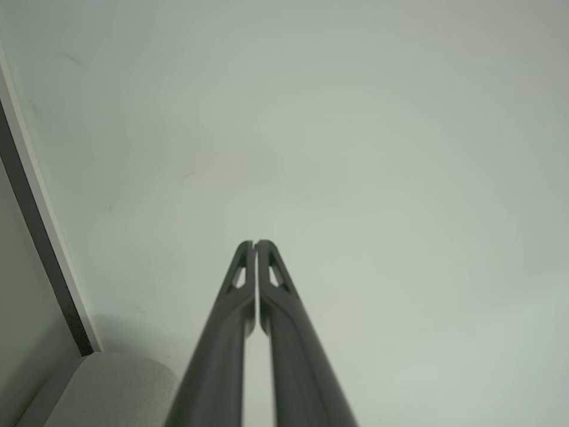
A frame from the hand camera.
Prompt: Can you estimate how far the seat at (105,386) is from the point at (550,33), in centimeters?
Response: around 108 centimeters

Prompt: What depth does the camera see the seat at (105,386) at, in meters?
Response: around 0.57 meters

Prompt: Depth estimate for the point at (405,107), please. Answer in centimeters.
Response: around 55 centimeters

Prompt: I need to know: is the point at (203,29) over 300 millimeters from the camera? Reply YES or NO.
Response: YES

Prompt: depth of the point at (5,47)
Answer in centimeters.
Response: around 43 centimeters

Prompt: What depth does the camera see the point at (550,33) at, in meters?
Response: around 0.52 meters

